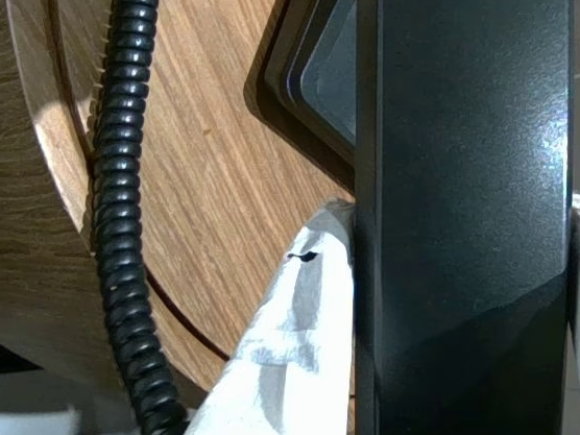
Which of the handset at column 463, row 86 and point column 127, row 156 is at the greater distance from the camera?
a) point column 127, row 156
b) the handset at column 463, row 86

a

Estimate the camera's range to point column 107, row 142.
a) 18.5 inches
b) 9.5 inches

b

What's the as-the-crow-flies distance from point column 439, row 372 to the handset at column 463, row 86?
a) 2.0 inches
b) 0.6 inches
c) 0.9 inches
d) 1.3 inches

a

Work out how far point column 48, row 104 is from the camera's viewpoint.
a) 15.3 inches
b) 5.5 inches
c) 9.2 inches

c

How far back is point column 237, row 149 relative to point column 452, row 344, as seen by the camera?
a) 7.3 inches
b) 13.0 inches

a

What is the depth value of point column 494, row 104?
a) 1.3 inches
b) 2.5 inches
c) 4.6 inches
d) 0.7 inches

c

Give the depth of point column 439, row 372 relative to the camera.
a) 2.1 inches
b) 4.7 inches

b

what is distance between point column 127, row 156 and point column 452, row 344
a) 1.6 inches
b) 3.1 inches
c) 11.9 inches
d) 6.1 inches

d

